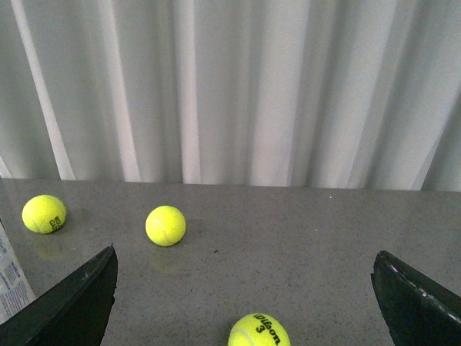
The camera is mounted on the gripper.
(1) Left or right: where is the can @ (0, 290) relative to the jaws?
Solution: Left.
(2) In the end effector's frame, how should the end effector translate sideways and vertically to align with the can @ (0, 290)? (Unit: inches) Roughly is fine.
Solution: 8 in left and 6 in down.
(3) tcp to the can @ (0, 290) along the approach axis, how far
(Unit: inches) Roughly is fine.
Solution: 5 in.
